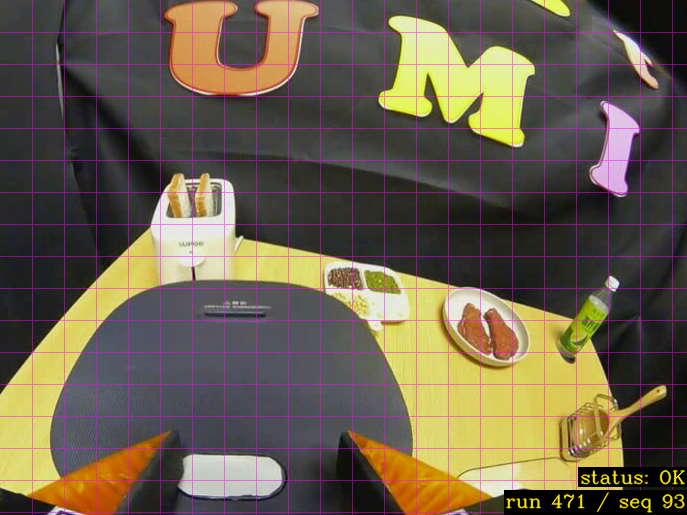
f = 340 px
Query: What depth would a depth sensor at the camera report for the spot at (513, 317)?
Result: approx. 0.586m
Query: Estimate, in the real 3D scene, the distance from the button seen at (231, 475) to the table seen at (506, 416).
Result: approx. 0.441m
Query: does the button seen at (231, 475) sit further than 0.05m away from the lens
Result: yep
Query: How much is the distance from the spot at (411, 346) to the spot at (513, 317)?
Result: approx. 0.254m
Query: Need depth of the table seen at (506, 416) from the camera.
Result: approx. 0.401m
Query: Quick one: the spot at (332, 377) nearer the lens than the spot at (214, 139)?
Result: yep
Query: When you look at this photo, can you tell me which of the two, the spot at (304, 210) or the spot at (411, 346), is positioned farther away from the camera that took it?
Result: the spot at (304, 210)
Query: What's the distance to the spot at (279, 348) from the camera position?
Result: approx. 0.195m
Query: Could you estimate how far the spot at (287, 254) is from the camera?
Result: approx. 0.643m
